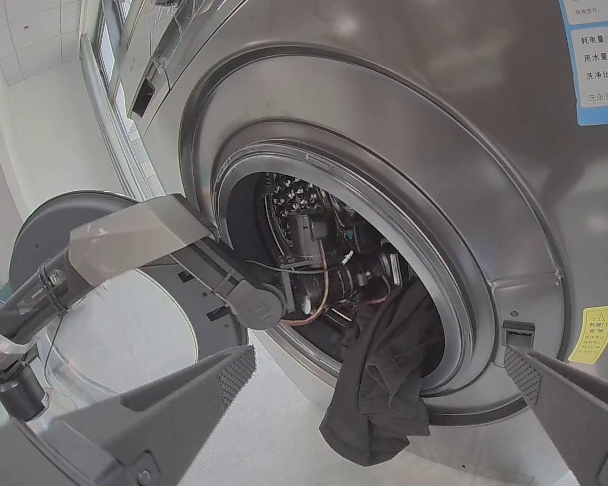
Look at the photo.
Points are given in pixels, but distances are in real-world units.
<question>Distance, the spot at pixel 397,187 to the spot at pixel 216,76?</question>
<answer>Approximately 0.166 m.</answer>
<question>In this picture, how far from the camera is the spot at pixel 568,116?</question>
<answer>Approximately 0.058 m.</answer>
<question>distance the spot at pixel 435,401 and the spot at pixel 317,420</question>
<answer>Approximately 0.472 m.</answer>
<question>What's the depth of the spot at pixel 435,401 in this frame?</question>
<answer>Approximately 0.256 m.</answer>
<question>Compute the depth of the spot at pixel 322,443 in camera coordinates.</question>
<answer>Approximately 0.562 m.</answer>
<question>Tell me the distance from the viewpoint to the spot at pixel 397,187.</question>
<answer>Approximately 0.142 m.</answer>
